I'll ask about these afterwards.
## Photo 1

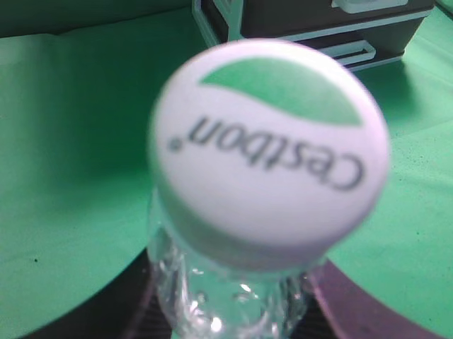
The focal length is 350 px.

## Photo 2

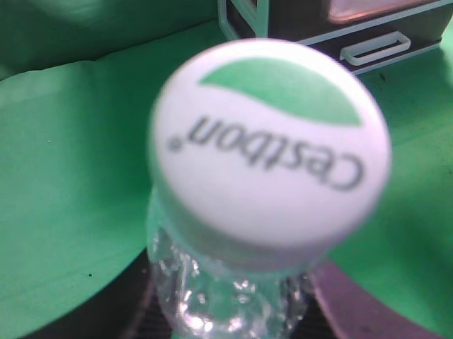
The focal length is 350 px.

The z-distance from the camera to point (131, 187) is 18.8 inches.
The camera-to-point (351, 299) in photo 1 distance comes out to 2.9 inches.
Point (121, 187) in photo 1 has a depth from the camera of 17.7 inches.
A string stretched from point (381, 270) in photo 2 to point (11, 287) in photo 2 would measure 16.8 inches.
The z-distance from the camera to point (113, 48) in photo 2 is 25.5 inches.
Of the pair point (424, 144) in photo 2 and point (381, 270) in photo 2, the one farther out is point (424, 144) in photo 2.
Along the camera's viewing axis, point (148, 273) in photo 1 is 3.3 inches out.
